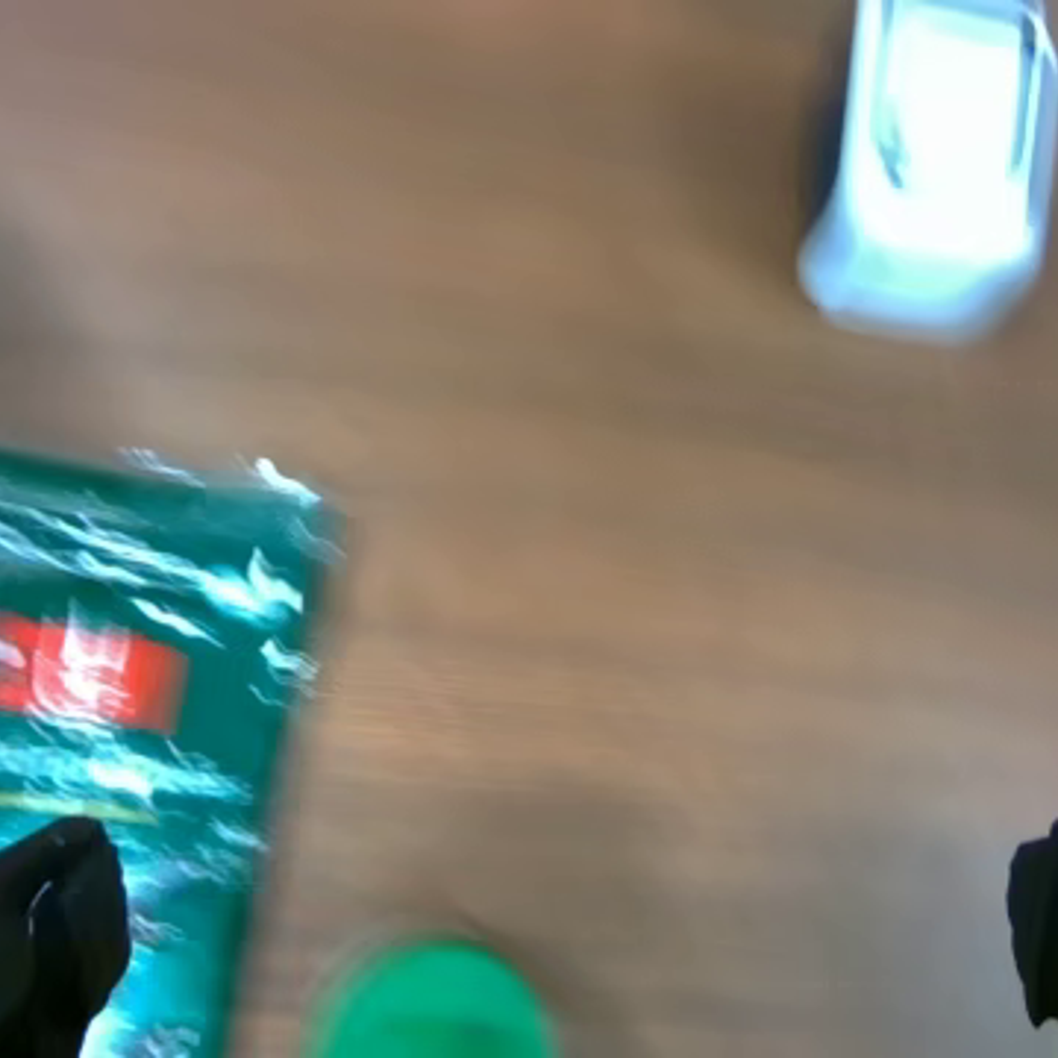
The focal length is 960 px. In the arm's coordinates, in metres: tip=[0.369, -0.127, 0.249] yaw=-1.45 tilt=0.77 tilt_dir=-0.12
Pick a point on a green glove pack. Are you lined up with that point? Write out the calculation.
Green glove pack: pixel (74, 686)
Spot straight below the gripper: (411, 829)
Error right in the image ≈ -0.116 m
Error up in the image ≈ 0.045 m
Image right, in the arm's axes = (cos(yaw), sin(yaw)) = (cos(-1.45), sin(-1.45)) = (0.121, -0.993)
Image up, in the arm's axes = (-sin(yaw), cos(yaw)) = (0.993, 0.121)
Move = error right × image right + error up × image up = -0.116 × (0.121, -0.993) + 0.045 × (0.993, 0.121) = (0.031, 0.121) m
New position = tip + move = (0.369, -0.127) + (0.031, 0.121) = (0.400, -0.006) m
Distance to move = √(0.031² + 0.121²) = 0.125 m
Lined up (within 0.02 m)? 0.125 ≥ 0.02, so no
